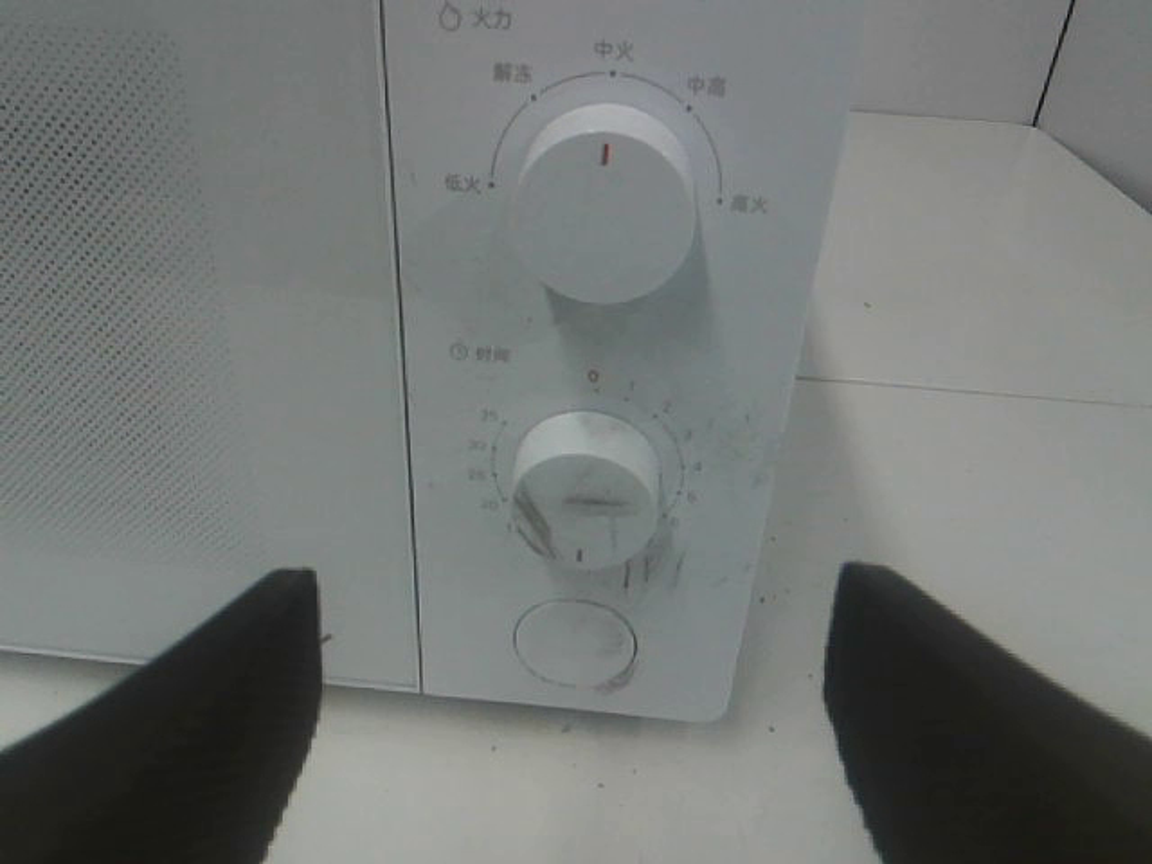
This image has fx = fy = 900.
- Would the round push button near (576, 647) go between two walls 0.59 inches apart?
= No.
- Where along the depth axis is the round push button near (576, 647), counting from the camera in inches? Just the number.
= 10.3
